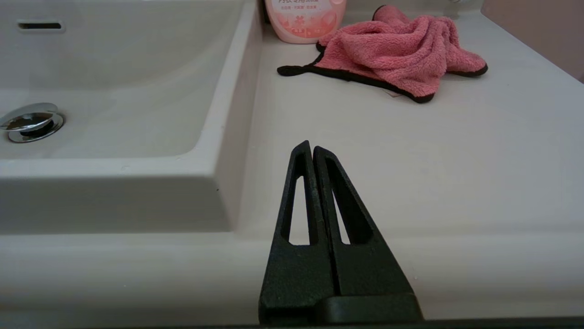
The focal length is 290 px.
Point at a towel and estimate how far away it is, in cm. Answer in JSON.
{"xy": [392, 55], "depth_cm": 30.2}
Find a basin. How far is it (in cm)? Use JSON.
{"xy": [113, 91], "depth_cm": 42.7}
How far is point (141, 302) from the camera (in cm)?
17.3
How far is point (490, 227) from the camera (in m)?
0.197
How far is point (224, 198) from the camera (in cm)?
17.5
